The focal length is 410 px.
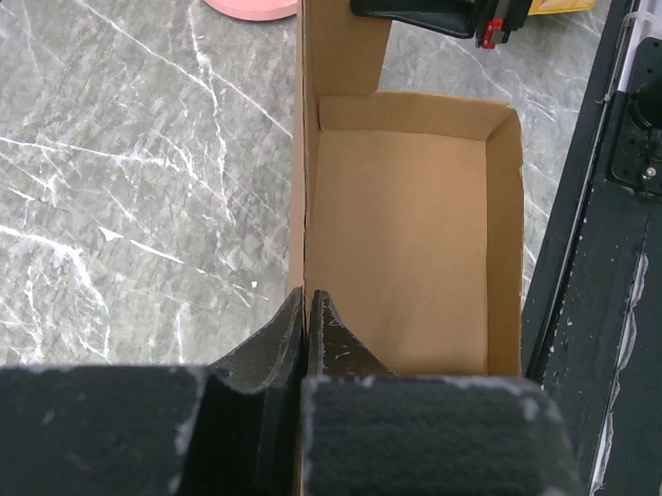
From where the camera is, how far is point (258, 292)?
0.407 m

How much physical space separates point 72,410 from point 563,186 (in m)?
0.500

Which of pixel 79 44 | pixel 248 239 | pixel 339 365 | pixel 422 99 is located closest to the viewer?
pixel 339 365

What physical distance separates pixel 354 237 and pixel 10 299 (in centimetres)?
34.7

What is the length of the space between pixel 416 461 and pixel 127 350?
422mm

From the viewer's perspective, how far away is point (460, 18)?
9.97 inches

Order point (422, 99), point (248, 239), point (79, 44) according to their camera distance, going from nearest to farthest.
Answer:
point (422, 99) < point (248, 239) < point (79, 44)

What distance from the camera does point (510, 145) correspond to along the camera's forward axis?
0.391 m

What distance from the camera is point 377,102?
39.4 cm

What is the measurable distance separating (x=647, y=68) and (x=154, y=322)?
614 millimetres

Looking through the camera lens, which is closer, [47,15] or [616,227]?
[616,227]

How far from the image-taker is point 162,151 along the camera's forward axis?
1.480ft

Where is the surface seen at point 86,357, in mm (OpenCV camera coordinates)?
(-233, 105, 389)

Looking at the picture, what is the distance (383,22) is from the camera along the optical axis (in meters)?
0.285

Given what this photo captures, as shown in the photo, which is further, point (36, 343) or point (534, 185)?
point (534, 185)

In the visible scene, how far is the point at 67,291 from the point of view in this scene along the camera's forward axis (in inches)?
16.01

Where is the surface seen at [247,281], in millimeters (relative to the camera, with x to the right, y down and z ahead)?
(-83, 34, 410)

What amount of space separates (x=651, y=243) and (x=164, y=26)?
1.969 feet

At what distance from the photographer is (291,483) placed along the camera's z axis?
8.2 centimetres

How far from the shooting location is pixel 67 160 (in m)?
0.448

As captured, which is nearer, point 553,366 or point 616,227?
point 553,366

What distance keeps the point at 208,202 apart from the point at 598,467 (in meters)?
0.445

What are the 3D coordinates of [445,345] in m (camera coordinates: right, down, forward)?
(0.107, 0.092, 0.385)
